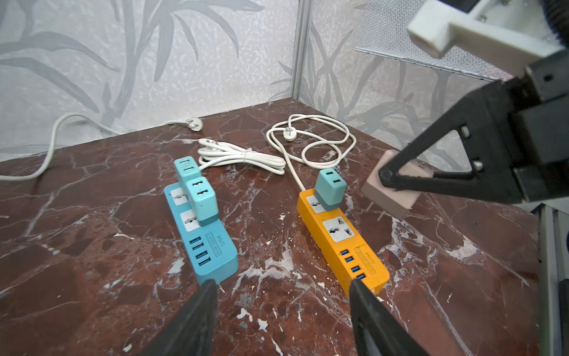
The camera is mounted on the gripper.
Is the marble at column 92, row 246 less than 20cm from the gripper's fingertips? Write 1 for yes and 0 for no.
0

How much does the wrist need to advance for the fingertips to be even with the blue strip at column 209, row 246?
11.8cm

Would you say the orange strip at column 341, row 244 is less than 50cm from the gripper's fingertips? Write 1 for yes and 0 for no.
1

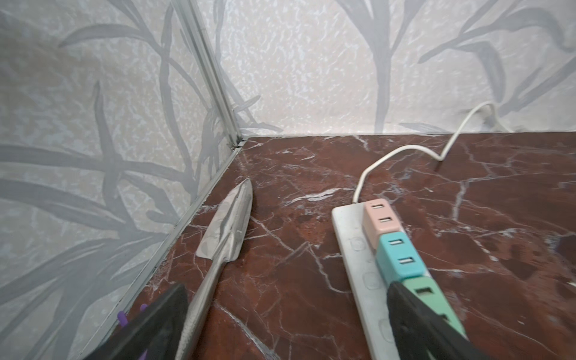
Is the white strip at column 349, row 230 less than 30cm from the gripper's fingertips? Write 1 for yes and 0 for no.
1

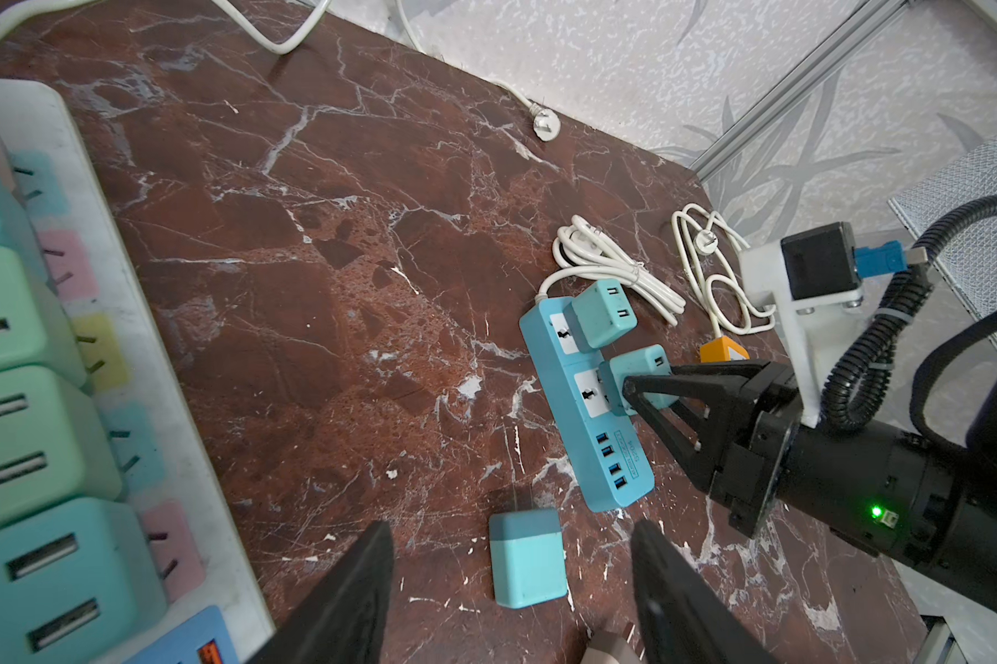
Is the white strip at column 167, row 390 less than 10cm from the gripper's fingertips? Write 1 for yes and 0 for no.
0

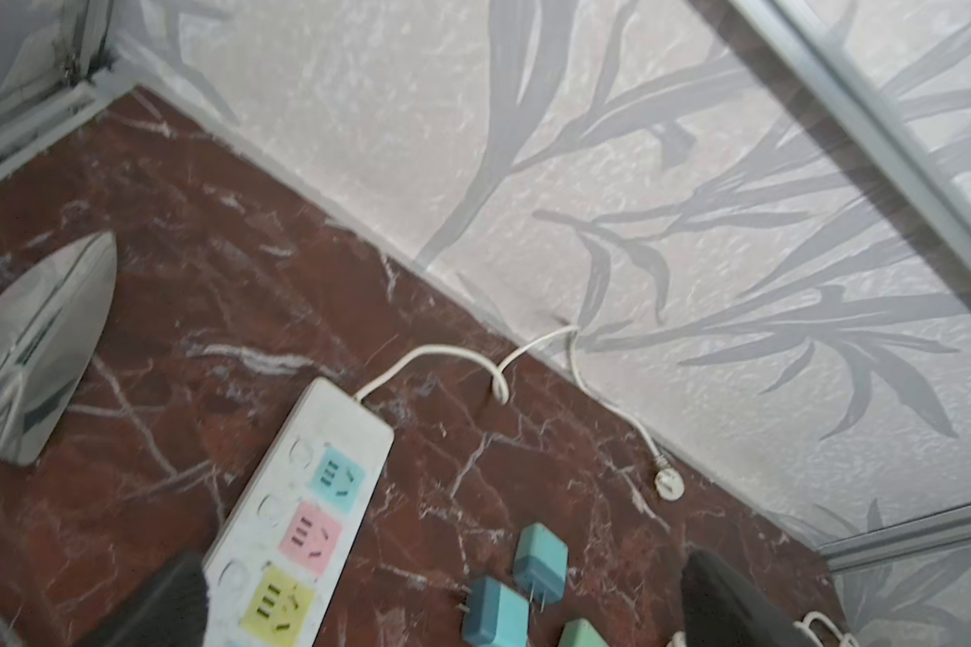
Is the metal trowel at column 24, row 355 less than 20cm from the gripper's fingertips? Write 1 for yes and 0 for no.
0

